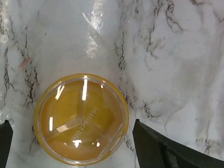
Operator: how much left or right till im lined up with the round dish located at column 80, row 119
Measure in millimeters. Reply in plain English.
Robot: The sideways correction needed to align the end effector with the round dish located at column 80, row 119 is 7mm right.
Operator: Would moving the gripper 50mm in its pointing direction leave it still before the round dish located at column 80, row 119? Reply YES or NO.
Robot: NO
